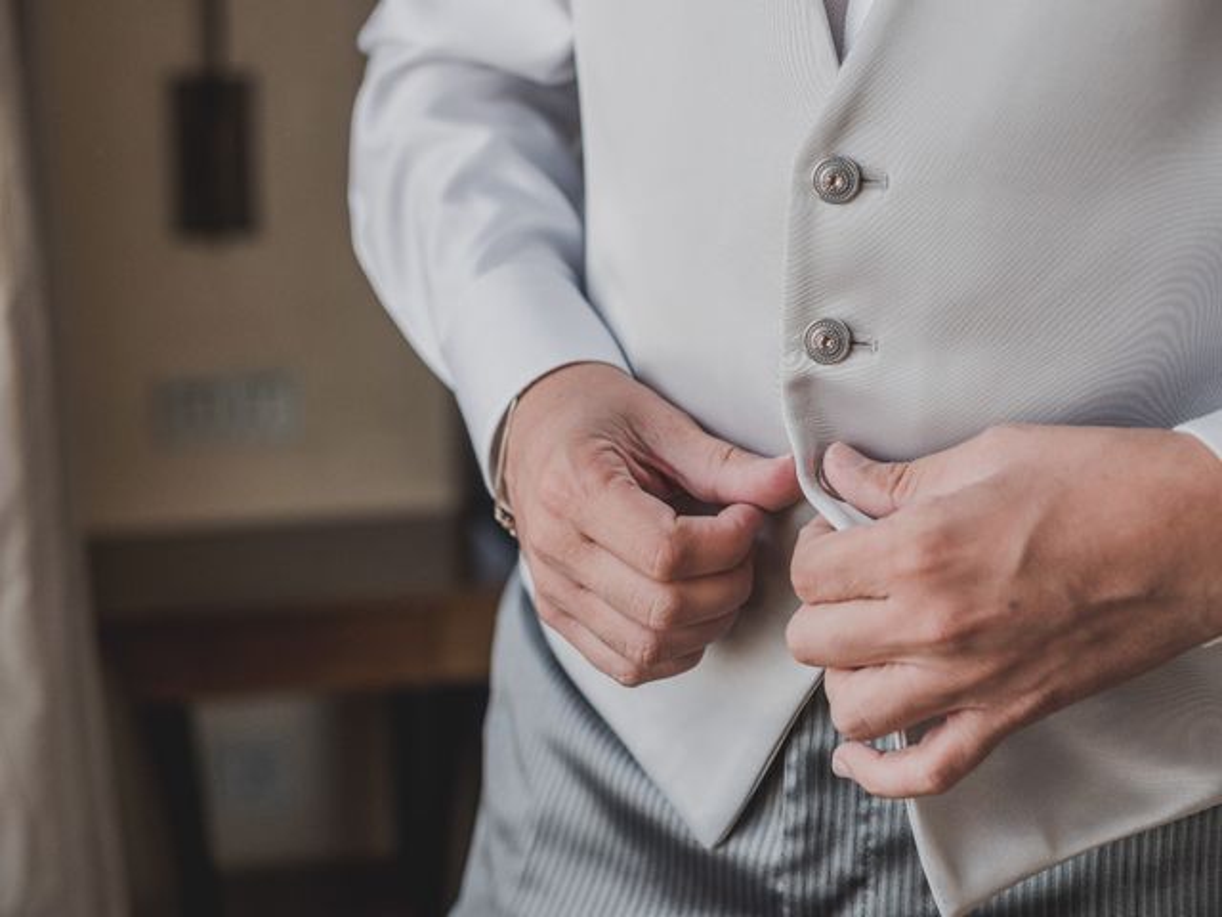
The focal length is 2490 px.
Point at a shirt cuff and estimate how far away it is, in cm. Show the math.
Position in the image: (518, 342)
Opposite edges: (459, 407), (573, 281)
Span in pixels = sqrt((573 - 459)^2 + (407 - 281)^2) = 170 px
Physical span: about 9.2 cm
Depth = focal length * physical span / span in pixels = 2490 * 9.2 / 170 = 134.8 cm
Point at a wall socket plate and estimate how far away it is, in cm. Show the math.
Position in the image: (226, 409)
Opposite edges: (151, 413), (300, 405)
Span in pixels = sqrt((300 - 151)^2 + (413 - 405)^2) = 149 px
Physical span: about 17.9 cm
Depth = focal length * physical span / span in pixels = 2490 * 17.9 / 149 = 299.1 cm
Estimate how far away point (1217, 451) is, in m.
1.094
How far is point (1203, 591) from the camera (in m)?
1.098
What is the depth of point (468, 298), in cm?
138.1
